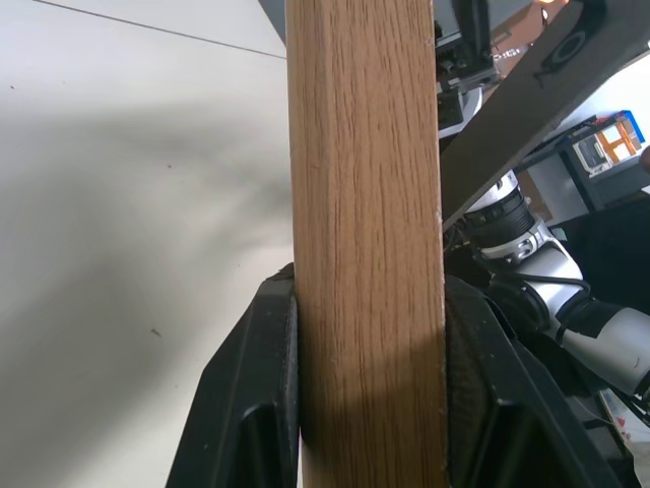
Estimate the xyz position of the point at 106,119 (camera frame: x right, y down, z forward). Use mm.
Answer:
(-143, -81, 259)

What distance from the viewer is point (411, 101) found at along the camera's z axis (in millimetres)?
83

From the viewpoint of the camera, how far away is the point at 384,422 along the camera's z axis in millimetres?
73

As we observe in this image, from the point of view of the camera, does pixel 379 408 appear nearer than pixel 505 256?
Yes

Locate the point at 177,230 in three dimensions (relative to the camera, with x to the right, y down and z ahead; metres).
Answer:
(-0.099, -0.009, 0.268)

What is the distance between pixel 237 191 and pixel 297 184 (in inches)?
10.38

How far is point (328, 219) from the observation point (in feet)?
0.253

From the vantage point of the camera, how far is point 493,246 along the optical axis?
363 mm

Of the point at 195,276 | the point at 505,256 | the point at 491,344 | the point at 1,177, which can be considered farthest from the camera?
the point at 505,256

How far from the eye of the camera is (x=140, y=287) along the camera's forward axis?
8.88 inches

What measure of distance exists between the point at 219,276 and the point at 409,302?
0.227 m

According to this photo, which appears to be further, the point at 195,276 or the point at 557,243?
the point at 557,243

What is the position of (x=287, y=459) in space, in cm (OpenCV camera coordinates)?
(-0.6, 3.4, 6.3)

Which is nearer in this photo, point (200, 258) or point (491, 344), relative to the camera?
point (491, 344)

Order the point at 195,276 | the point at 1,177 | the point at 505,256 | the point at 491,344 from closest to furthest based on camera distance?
the point at 491,344 < the point at 1,177 < the point at 195,276 < the point at 505,256

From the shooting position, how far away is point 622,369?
0.324 meters

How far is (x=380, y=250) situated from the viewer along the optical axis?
76 mm

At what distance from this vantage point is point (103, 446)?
0.171 metres

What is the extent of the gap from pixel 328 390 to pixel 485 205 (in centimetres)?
30.9

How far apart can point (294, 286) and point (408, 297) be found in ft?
0.085

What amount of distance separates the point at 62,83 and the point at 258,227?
168 millimetres

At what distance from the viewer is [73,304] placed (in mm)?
190

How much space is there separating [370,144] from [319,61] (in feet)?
0.069
